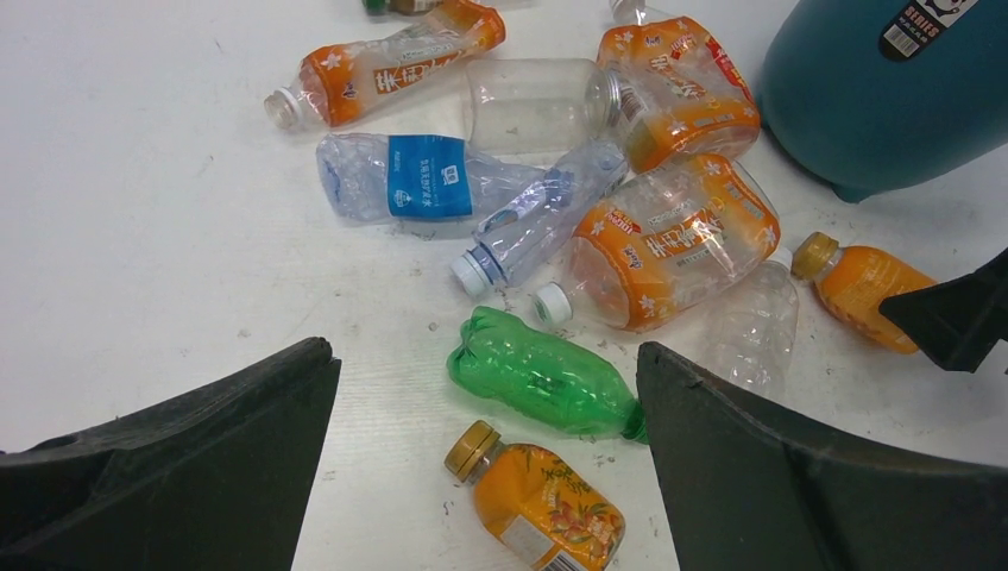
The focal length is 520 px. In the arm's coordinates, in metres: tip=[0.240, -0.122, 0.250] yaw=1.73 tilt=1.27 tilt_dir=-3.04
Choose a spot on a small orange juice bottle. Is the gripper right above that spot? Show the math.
Small orange juice bottle: pixel (858, 274)
Where the gripper would land: (437, 438)
Offset right in the image ≈ 0.329 m
Offset up in the image ≈ 0.132 m
Image right, in the arm's axes = (cos(yaw), sin(yaw)) = (cos(1.73), sin(1.73)) = (-0.159, 0.987)
Image up, in the arm's axes = (-sin(yaw), cos(yaw)) = (-0.987, -0.159)
Move = offset right * image right + offset up * image up = 0.329 * (-0.159, 0.987) + 0.132 * (-0.987, -0.159) = (-0.183, 0.304) m
Target = tip + move = (0.240, -0.122) + (-0.183, 0.304) = (0.057, 0.182) m
Length of the move = sqrt((-0.183)^2 + 0.304^2) = 0.355 m
Lined up (within 0.02 m)? 0.355 >= 0.02, so no
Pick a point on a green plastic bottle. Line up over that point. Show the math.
Green plastic bottle: pixel (516, 365)
Where the gripper would land: (437, 438)
Offset right in the image ≈ 0.046 m
Offset up in the image ≈ 0.042 m
Image right, in the arm's axes = (cos(yaw), sin(yaw)) = (cos(1.73), sin(1.73)) = (-0.159, 0.987)
Image up, in the arm's axes = (-sin(yaw), cos(yaw)) = (-0.987, -0.159)
Move = offset right * image right + offset up * image up = 0.046 * (-0.159, 0.987) + 0.042 * (-0.987, -0.159) = (-0.049, 0.039) m
Target = tip + move = (0.240, -0.122) + (-0.049, 0.039) = (0.191, -0.083) m
Length of the move = sqrt((-0.049)^2 + 0.039^2) = 0.063 m
Lined up before moving (within 0.02 m)? 0.063 >= 0.02, so no
